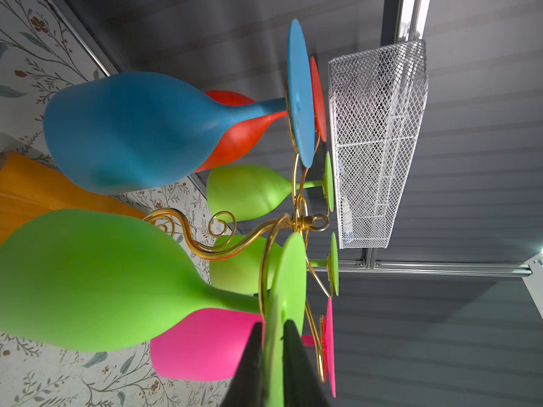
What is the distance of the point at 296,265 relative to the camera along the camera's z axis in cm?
12.1

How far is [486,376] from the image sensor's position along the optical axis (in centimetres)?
65.5

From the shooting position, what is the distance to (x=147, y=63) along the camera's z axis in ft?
1.326

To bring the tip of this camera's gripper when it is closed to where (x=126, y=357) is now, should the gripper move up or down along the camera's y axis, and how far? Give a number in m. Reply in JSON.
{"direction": "down", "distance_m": 0.192}

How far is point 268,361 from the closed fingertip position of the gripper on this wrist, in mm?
20

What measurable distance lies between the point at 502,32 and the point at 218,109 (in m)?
0.400

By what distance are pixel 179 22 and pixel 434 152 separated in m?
0.508

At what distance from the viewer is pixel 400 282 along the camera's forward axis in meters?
0.855

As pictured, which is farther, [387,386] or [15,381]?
[387,386]

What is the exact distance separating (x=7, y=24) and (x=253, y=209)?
348 mm

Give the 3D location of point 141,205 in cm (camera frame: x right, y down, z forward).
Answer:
(-24.3, 0.3, 43.0)

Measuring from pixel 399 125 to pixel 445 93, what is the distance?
0.171 m

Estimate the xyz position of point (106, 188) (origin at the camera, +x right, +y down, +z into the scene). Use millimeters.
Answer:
(-125, -11, 174)

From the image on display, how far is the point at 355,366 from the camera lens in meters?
0.755

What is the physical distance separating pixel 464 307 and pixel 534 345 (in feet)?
0.561

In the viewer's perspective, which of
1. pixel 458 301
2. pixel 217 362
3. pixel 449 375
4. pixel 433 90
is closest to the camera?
pixel 217 362

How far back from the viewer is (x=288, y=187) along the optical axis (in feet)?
1.065

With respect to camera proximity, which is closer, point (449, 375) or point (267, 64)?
point (267, 64)

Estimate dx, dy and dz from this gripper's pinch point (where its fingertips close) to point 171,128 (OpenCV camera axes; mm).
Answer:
(-65, -97, 55)

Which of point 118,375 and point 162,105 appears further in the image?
point 118,375

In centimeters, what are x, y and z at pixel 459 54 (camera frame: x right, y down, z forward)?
(26.9, -20.0, 32.4)

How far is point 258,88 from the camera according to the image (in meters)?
0.411

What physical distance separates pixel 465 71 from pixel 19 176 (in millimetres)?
596

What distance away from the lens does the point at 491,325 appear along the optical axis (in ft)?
2.339

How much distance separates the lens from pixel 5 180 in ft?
0.800

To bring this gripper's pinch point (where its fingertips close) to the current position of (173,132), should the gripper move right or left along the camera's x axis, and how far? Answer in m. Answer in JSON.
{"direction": "left", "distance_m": 0.064}

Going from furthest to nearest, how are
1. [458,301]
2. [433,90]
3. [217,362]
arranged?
[458,301] → [433,90] → [217,362]
